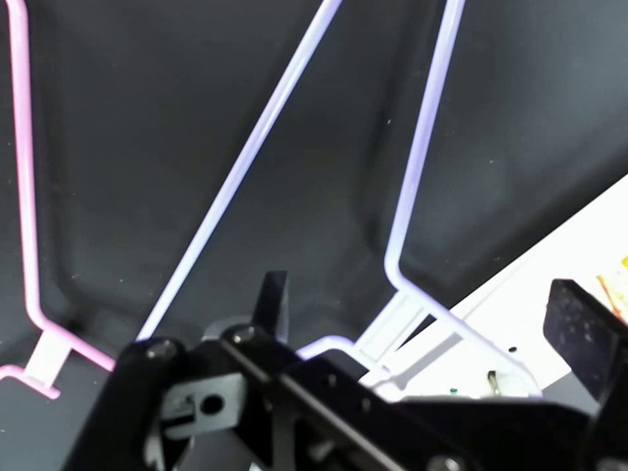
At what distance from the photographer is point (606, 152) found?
231 mm

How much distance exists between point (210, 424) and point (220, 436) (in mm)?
252

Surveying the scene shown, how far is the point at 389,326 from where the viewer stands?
0.808ft

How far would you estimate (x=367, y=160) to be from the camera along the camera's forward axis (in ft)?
0.80

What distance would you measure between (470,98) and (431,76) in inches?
1.22

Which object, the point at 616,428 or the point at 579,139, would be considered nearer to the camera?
the point at 616,428

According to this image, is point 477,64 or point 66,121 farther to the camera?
point 66,121

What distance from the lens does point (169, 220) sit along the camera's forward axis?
0.887 feet

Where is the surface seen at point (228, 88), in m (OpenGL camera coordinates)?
(-0.041, 0.072, -0.235)

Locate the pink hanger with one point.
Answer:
[26, 197]

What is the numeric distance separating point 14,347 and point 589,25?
37.7 centimetres

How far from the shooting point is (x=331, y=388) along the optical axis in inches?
3.50

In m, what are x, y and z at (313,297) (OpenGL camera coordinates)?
(0.000, -0.037, -0.284)

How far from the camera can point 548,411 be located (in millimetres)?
92

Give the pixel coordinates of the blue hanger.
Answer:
(415, 164)

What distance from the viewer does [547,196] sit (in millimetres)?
244

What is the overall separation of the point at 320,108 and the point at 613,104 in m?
0.14

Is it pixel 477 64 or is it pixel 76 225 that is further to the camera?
pixel 76 225

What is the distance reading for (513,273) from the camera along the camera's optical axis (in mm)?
252

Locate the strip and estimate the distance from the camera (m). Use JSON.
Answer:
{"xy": [588, 243], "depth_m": 0.227}
